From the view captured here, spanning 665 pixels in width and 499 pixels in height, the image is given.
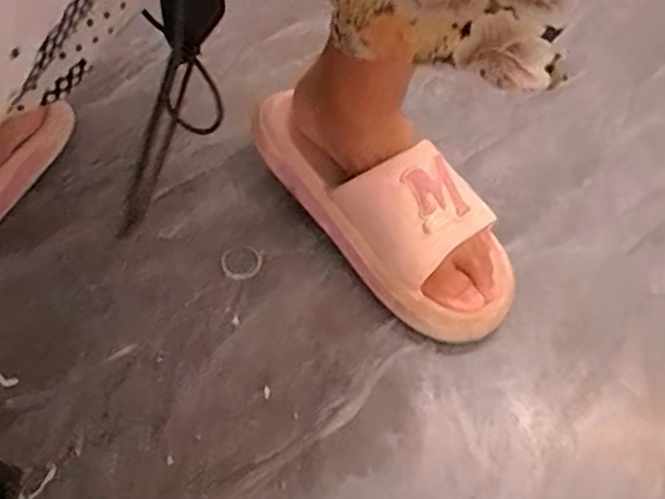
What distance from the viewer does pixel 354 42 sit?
1.351 ft

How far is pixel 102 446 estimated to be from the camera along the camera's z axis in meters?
0.44

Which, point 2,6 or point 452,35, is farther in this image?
point 452,35

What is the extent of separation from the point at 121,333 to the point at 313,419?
15.7 cm

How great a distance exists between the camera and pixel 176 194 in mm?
582

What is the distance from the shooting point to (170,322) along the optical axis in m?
0.50

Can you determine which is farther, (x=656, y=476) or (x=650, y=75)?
(x=650, y=75)

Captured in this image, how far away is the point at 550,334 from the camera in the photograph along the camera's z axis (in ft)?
1.67

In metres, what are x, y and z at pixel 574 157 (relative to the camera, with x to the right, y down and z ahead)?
(0.221, -0.084, 0.625)

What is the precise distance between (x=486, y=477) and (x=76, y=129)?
46.2cm

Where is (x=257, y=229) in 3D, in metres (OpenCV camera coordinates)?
(-0.064, -0.016, 0.560)

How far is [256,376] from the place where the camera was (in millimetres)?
480

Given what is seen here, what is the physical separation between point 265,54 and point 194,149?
0.15m

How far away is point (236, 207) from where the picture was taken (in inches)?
22.67

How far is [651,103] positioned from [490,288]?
0.31m

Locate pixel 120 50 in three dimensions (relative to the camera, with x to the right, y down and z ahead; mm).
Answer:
(-220, -205, 686)

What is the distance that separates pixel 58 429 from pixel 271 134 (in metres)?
0.28

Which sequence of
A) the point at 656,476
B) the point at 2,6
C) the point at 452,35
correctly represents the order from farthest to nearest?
the point at 656,476, the point at 452,35, the point at 2,6

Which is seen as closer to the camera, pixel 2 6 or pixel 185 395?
pixel 2 6

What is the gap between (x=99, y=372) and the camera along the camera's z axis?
1.558 feet

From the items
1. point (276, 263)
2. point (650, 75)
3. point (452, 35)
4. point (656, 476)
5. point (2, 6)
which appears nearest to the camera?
point (2, 6)

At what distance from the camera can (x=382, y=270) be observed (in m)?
0.51

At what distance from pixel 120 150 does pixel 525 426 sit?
1.341 feet
